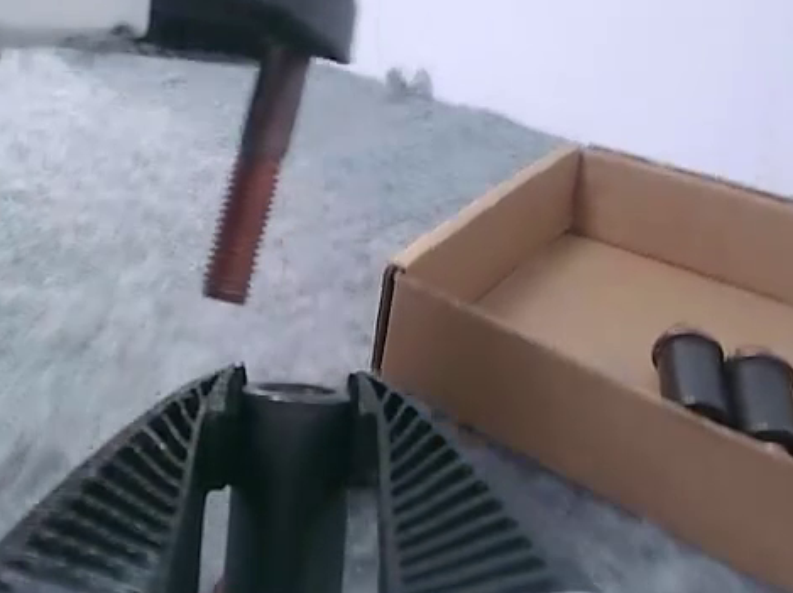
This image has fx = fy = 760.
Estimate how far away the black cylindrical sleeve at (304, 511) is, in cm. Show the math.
Physical span ≈ 1.8 cm
Endpoints: (230, 506), (346, 515)
Apparent span = √((346 − 230)² + (515 − 506)²) = 116 px
Distance = focal length × physical span / apparent span = 760 × 1.8 / 116 = 11.8 cm
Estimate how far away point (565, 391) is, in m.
0.201
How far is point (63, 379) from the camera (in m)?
0.239
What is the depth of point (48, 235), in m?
0.319
